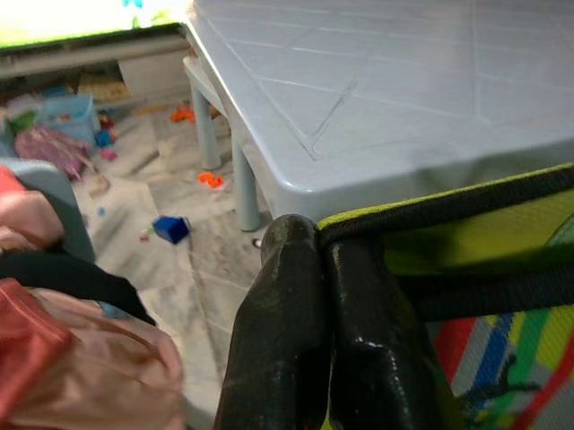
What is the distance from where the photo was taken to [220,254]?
1.228 m

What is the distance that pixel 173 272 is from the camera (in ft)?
3.842

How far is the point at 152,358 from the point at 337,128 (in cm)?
27.8

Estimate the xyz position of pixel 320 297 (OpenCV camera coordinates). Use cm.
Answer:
(0.5, 1.5, 6.4)

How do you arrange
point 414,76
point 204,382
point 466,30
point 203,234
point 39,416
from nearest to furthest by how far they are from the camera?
1. point 39,416
2. point 414,76
3. point 466,30
4. point 204,382
5. point 203,234

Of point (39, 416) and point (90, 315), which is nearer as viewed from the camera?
point (39, 416)

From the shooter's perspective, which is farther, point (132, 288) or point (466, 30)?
point (466, 30)

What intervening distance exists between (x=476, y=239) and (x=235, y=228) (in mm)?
1251

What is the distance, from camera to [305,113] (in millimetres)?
323

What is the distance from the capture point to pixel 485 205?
79 millimetres

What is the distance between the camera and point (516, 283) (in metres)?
0.089

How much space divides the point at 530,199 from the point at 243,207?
117.7cm

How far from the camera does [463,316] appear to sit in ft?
0.295

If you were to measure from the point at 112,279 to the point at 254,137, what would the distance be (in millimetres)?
205

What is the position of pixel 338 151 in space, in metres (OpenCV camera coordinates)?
(0.036, -0.046, 0.270)

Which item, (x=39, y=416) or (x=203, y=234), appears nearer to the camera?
(x=39, y=416)

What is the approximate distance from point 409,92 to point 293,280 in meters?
0.335

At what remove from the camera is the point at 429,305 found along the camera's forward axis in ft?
0.301

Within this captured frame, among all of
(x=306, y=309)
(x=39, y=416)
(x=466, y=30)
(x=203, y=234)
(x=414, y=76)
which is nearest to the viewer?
(x=306, y=309)

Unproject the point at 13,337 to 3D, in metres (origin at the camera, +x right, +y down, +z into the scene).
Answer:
(-0.185, 0.083, 0.242)

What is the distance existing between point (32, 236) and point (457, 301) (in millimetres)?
431

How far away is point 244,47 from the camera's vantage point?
48.8 cm

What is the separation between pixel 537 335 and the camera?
0.316 ft
